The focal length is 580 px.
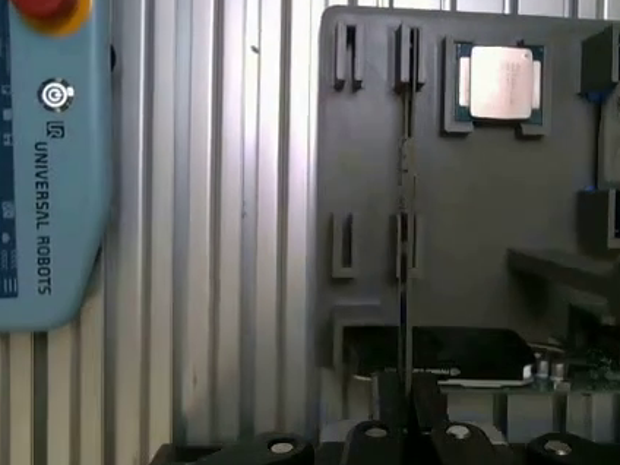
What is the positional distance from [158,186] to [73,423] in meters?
0.149

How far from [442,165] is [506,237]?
0.060 m

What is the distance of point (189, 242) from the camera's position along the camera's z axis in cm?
35.1

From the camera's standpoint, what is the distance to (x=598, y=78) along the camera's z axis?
0.322m

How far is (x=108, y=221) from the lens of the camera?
349 millimetres

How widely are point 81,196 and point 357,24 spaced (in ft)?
0.602

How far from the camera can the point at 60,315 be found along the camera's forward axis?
1.039 feet

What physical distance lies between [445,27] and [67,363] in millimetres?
302

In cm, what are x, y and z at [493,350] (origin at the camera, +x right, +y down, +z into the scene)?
(9.5, 6.1, 29.3)

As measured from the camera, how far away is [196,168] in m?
0.348

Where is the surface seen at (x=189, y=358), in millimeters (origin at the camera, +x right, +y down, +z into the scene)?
(-72, 76, 355)

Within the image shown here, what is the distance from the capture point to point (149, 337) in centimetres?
35.4

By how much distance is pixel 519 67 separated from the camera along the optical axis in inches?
12.96

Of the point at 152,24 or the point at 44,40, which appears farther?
the point at 152,24

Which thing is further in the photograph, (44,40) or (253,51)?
(253,51)

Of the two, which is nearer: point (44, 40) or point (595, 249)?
point (44, 40)

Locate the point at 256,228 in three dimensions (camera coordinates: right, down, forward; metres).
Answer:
(-0.032, -0.002, 0.352)

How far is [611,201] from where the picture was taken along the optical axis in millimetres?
311

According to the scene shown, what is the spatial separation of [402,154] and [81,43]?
185 millimetres

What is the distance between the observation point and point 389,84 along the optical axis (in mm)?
342

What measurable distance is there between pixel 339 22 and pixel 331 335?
18.7cm
